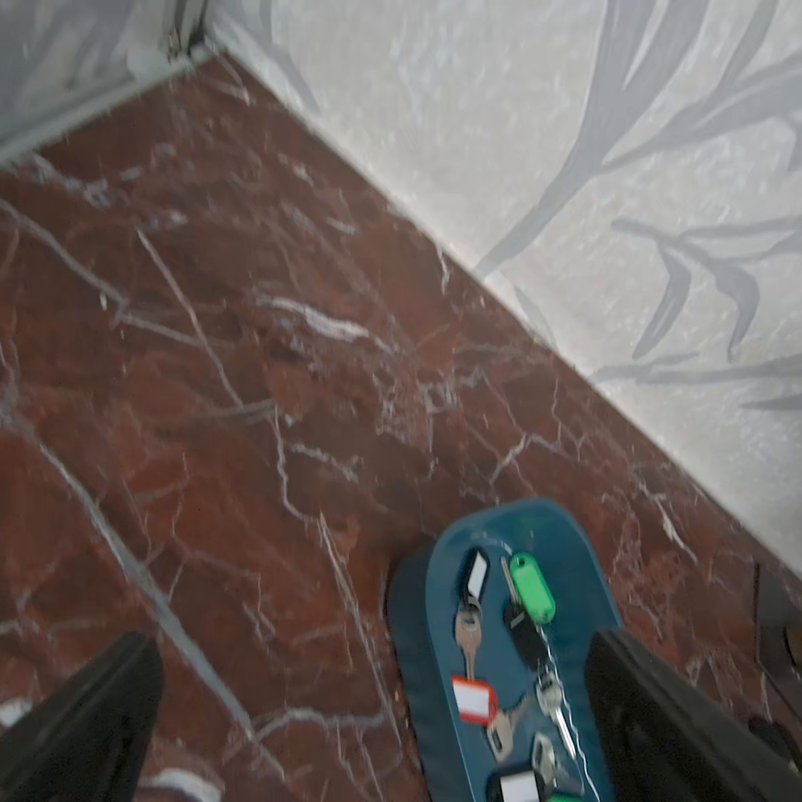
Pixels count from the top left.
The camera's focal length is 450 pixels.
Input: Estimate the left/right move needed to align the gripper with the green-tagged key at x=528, y=580. In cm, please. Reply in plain English.
Output: The lateral offset of the green-tagged key at x=528, y=580 from the gripper fingertips is 12.7 centimeters right.
Input: Looking through the gripper camera, what's the vertical distance between the gripper's aim line and the red tag? In cm, please. Reply in plain English.
Output: According to the wrist camera, the red tag sits relative to the claw's center line at 22.1 centimeters down.
Input: how far is the green-tagged key at x=528, y=580 in front of gripper along the direction its pointing
In cm, please. Reply in plain English.
Output: The approach depth from the fingertips to the green-tagged key at x=528, y=580 is about 20.1 centimeters.
Input: Would the gripper have to move left or right to meet the red tag? Reply in plain English.
Output: With respect to the fingers, the red tag is located on the right.
Input: Compute the distance along the gripper's forward axis from the finger tips to the red tag. In cm, please. Reply in plain English.
Output: The approach depth from the fingertips to the red tag is about 12.8 centimeters.
